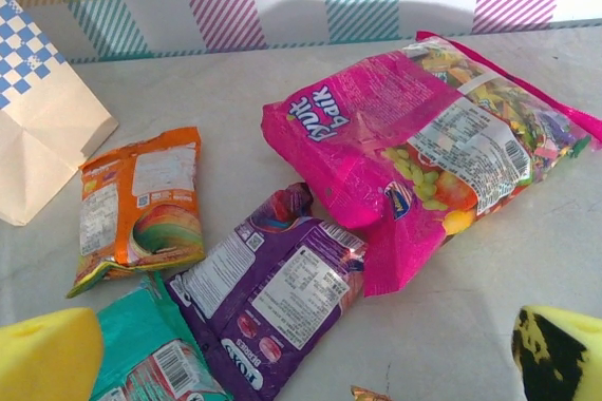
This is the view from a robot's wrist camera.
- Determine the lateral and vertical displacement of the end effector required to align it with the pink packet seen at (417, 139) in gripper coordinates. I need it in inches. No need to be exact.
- The in-plane displacement from the gripper axis to the pink packet seen at (417, 139) amounts to 4 in right and 2 in down.
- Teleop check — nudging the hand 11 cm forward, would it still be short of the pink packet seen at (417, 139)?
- Yes
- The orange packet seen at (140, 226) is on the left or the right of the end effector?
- In this image, the orange packet seen at (140, 226) sits on the gripper's left.
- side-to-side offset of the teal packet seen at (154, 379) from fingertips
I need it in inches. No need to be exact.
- The side offset from the fingertips to the teal packet seen at (154, 379) works out to 4 in left.
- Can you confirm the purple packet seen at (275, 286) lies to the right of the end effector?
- No
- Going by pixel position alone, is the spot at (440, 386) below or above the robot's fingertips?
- The spot at (440, 386) appears below the robot's fingertips in the frame.
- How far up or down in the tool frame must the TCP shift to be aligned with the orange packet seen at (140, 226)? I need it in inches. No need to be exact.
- The up/down offset of the orange packet seen at (140, 226) from the tool axis, in the gripper frame, is 5 in down.
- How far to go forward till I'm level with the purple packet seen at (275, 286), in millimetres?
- Looking down the gripper's axis, the fingertips are behind the purple packet seen at (275, 286) by 172 mm.
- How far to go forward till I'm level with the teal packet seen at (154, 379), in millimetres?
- Along where the gripper points, the separation between its tips and the teal packet seen at (154, 379) is 124 mm.
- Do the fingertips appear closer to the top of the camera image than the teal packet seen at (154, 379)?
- Yes.
